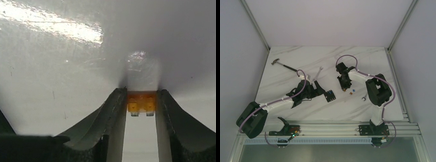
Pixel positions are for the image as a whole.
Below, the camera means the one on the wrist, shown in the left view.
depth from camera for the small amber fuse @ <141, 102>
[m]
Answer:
Approximately 0.150 m
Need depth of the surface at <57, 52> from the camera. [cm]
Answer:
Approximately 13.9 cm
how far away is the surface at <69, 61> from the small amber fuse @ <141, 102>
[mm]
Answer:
Approximately 48 mm
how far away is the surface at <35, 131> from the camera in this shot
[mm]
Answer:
Approximately 191 mm
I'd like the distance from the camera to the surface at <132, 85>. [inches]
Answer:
Approximately 5.8 in
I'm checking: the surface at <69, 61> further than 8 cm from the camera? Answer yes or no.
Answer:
Yes
